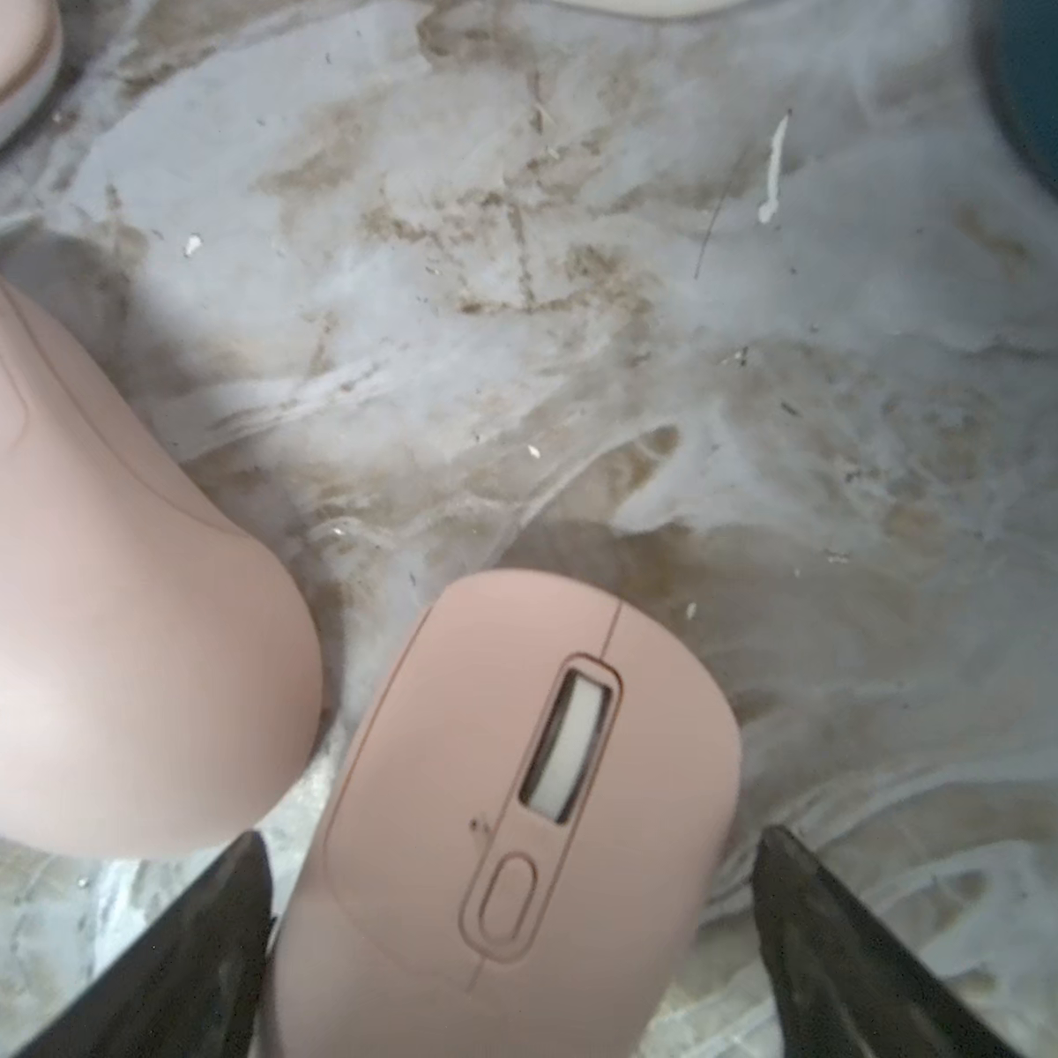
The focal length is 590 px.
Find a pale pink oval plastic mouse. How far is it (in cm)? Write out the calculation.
Pixel: (502, 887)
Opposite edges: (338, 784), (695, 921)
Span in the image = √((695 - 338)² + (921 - 784)²) = 382 px
Actual span ≈ 5.5 cm
Distance = focal length × actual span / span in the image = 590 × 5.5 / 382 = 8.5 cm
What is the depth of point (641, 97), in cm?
11.0
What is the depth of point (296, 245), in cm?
11.4
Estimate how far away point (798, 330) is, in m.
0.109
